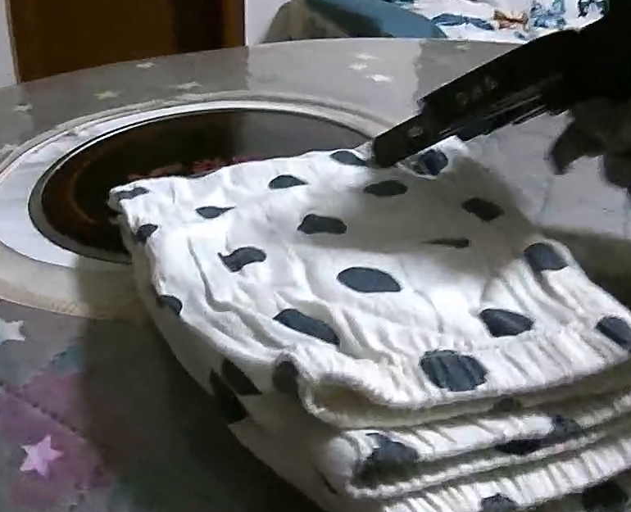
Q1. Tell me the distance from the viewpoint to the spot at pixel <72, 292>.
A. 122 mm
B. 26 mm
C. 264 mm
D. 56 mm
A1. C. 264 mm

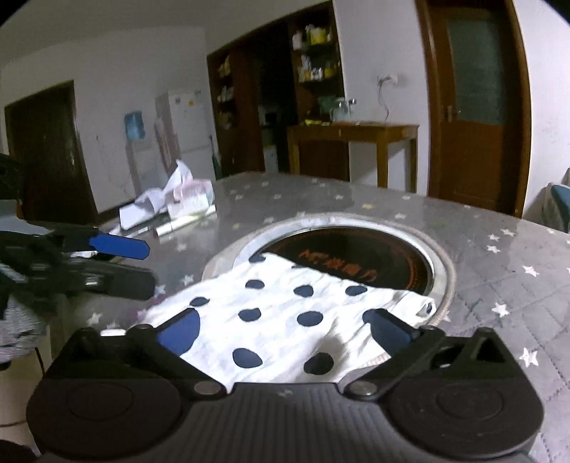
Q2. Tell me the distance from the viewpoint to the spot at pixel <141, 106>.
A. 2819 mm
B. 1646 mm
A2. A. 2819 mm

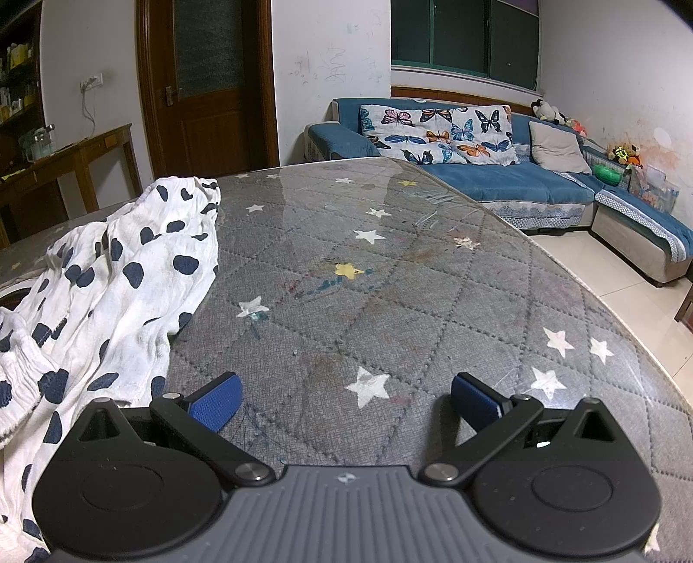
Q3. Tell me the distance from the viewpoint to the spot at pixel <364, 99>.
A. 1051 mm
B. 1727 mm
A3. B. 1727 mm

